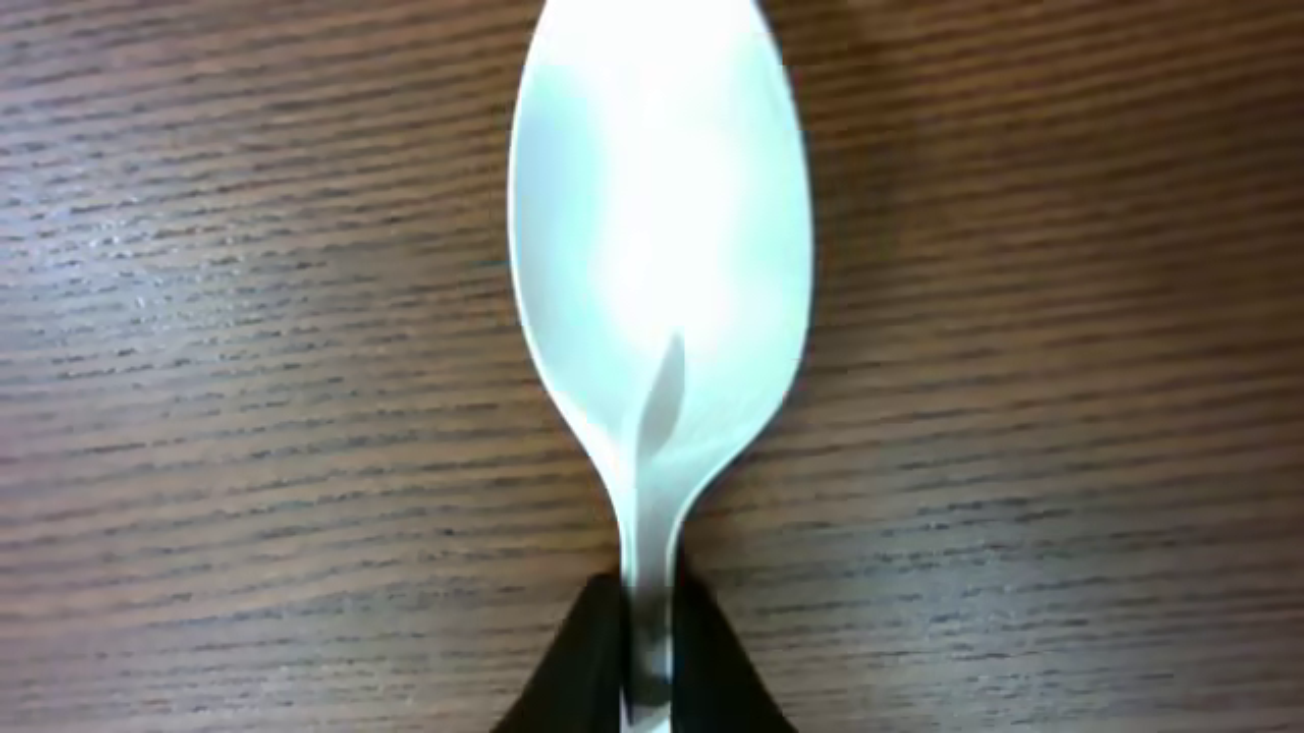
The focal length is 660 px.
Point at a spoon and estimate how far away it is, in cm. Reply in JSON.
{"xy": [659, 192], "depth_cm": 7.8}
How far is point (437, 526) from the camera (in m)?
0.096
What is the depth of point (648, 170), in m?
0.078
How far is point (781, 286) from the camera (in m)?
0.079
